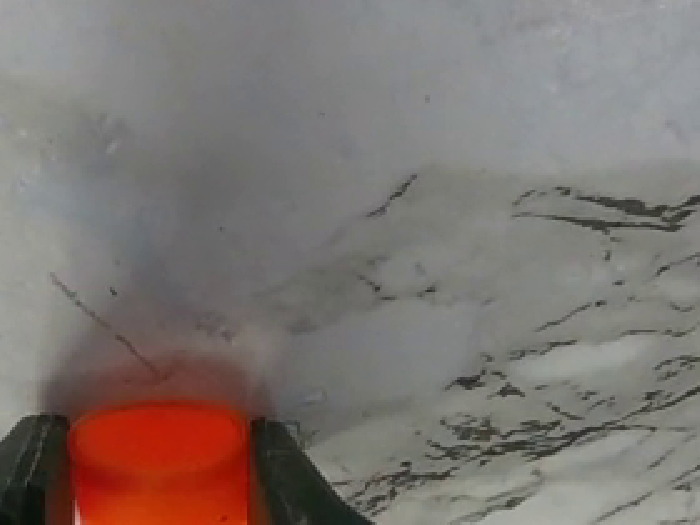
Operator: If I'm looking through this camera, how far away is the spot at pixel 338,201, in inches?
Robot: I'd estimate 5.0 inches.
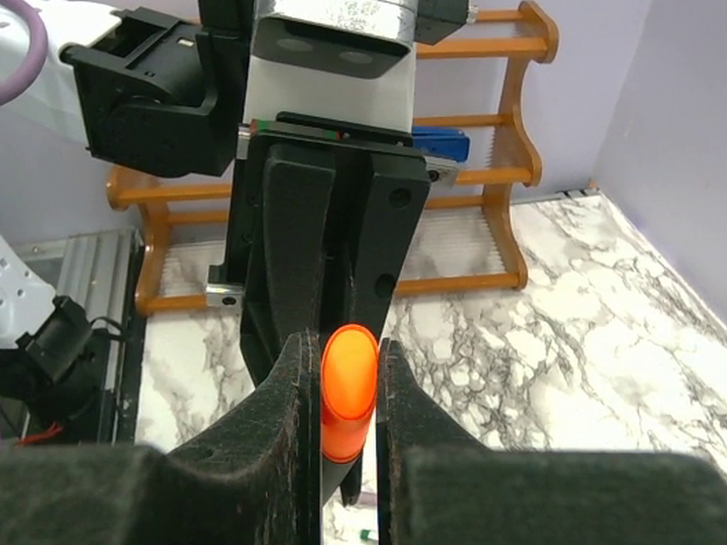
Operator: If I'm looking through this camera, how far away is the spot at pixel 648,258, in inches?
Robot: I'd estimate 27.5 inches.
